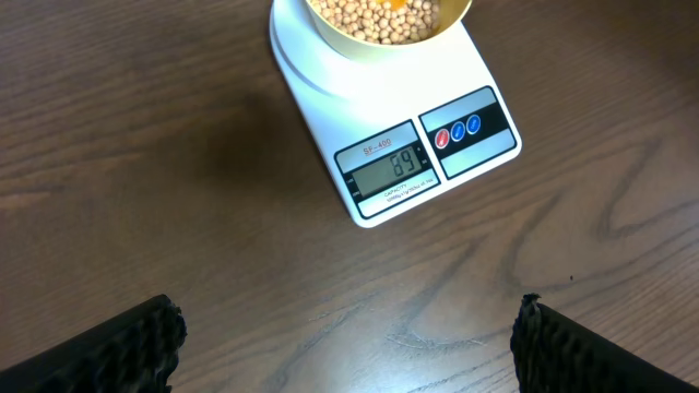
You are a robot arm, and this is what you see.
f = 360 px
<question>between the surface at (639, 362) and the surface at (200, 224) which is further from camera
[A] the surface at (200, 224)
[B] the surface at (639, 362)</question>
<answer>[A]</answer>
<question>Give the depth of the surface at (585, 186) relative to the camera.
[A] 17.8 centimeters
[B] 30.0 centimeters</question>
<answer>[B]</answer>
<question>What is the Euclidean distance between the surface at (609, 194) and the surface at (639, 362)?
[A] 12.1 centimeters
[B] 29.1 centimeters
[C] 7.8 centimeters
[D] 18.7 centimeters</question>
<answer>[B]</answer>
<question>Depth estimate for the surface at (609, 194), please.
[A] 14.0 centimeters
[B] 64.5 centimeters
[C] 138.1 centimeters
[D] 30.1 centimeters</question>
<answer>[D]</answer>
<question>Please compute the straight-line distance between the surface at (173, 82) and the surface at (497, 56).
[A] 52.3 centimeters
[B] 27.8 centimeters</question>
<answer>[B]</answer>
<question>what depth is the surface at (497, 56) at
[A] 47.9 centimeters
[B] 20.6 centimeters
[C] 31.4 centimeters</question>
<answer>[C]</answer>
<question>Do you think the surface at (653, 48) or the surface at (173, 82) is closer to the camera?
[A] the surface at (173, 82)
[B] the surface at (653, 48)</question>
<answer>[A]</answer>
<question>Between the surface at (200, 224) and the surface at (585, 186), how far is it?
[A] 46.0 centimeters
[B] 21.9 centimeters
[C] 31.8 centimeters
[D] 15.1 centimeters</question>
<answer>[C]</answer>
